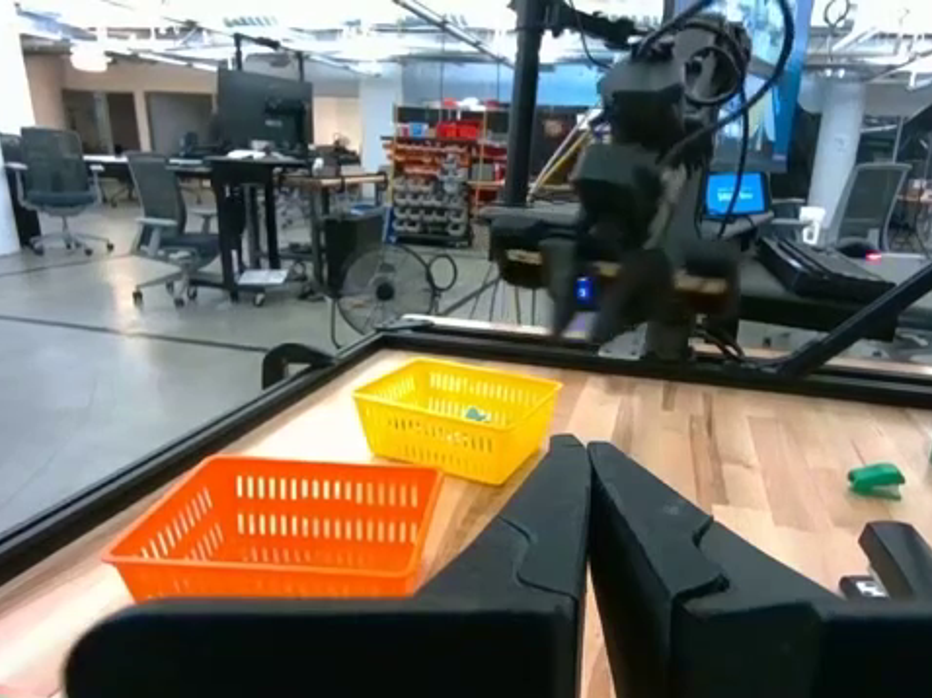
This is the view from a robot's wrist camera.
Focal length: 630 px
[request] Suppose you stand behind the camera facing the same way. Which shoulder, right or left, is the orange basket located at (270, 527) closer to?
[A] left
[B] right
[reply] A
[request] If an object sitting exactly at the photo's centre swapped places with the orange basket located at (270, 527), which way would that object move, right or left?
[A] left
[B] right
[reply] A
